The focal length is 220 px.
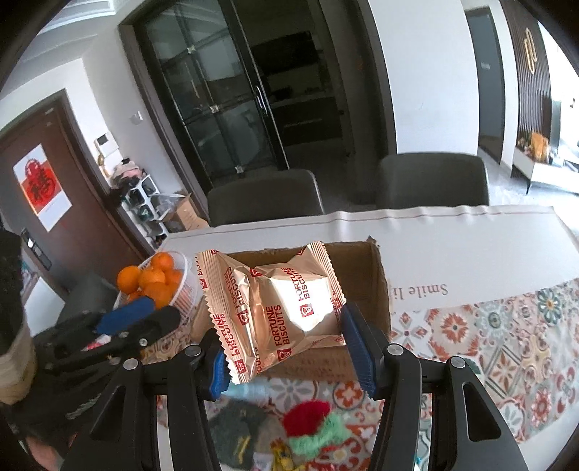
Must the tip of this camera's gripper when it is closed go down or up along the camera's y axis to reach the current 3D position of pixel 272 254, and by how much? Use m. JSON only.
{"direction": "up", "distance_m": 0.029}

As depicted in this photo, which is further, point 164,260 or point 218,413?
point 164,260

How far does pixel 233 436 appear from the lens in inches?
8.91

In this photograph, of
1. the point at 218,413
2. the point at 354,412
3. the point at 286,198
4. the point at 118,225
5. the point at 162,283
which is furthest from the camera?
the point at 118,225

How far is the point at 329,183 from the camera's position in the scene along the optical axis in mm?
2072

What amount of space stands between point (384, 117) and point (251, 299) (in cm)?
131.0

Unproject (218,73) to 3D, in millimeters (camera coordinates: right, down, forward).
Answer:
(-480, -1129, 1036)

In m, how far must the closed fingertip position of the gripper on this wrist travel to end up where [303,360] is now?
0.114

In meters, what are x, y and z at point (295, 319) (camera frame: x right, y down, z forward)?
(0.001, 0.033, 0.102)

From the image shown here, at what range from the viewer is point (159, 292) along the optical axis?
38.9cm

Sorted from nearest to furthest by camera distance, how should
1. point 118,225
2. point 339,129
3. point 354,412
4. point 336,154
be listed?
point 354,412 < point 118,225 < point 336,154 < point 339,129

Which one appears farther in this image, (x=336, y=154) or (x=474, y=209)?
(x=336, y=154)

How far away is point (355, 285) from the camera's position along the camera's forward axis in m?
0.336

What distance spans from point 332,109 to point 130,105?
2462mm

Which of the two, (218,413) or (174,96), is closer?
(218,413)

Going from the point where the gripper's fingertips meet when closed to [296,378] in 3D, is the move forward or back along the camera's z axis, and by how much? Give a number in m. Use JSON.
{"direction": "forward", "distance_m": 0.171}

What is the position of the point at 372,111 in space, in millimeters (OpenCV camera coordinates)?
(512, -895, 1178)

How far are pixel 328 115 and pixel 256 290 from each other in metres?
3.203

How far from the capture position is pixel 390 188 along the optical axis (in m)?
0.552

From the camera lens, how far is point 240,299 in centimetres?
9.8

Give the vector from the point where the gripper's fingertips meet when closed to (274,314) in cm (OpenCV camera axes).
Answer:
(-1.0, -0.6, -2.8)

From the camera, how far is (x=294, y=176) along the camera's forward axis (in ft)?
1.904

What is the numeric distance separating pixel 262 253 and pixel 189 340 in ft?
0.907

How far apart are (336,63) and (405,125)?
583 mm

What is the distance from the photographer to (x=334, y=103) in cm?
251.5

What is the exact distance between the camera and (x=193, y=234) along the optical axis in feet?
2.352

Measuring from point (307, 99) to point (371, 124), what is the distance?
1796 millimetres
